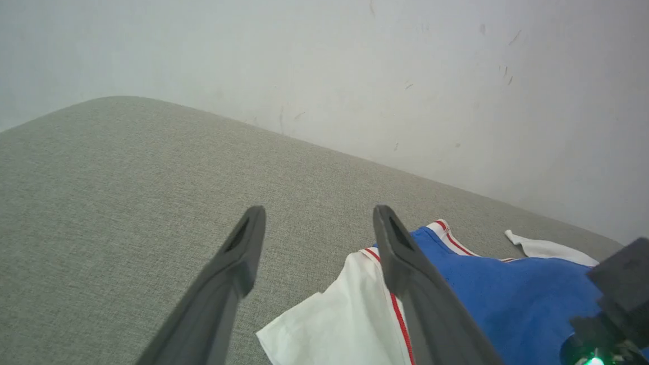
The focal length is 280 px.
Depth-wise, which is further back, the spot at pixel (50, 293) or the spot at pixel (423, 126)?
Answer: the spot at pixel (423, 126)
Estimate the distance between the camera and the spot at pixel (606, 23). I need it in inches.
Answer: 18.0 inches
Estimate the camera's range to the spot at pixel (353, 204). I need it in inches.
Answer: 13.2 inches
